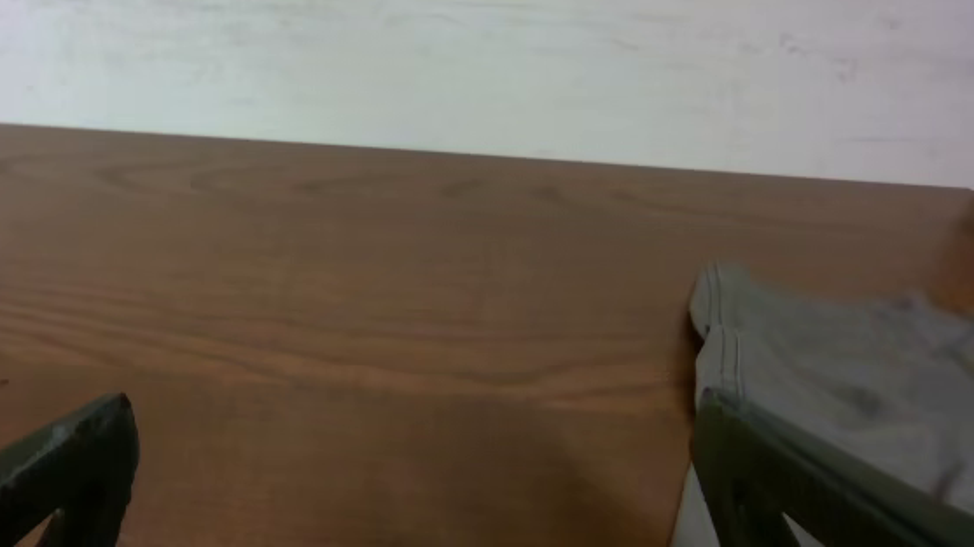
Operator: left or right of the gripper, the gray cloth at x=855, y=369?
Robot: Right.
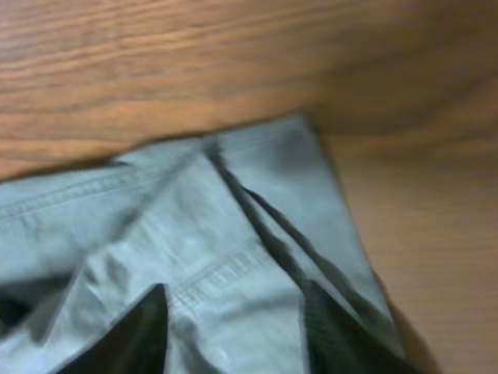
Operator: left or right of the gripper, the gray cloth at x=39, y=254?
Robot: Left.
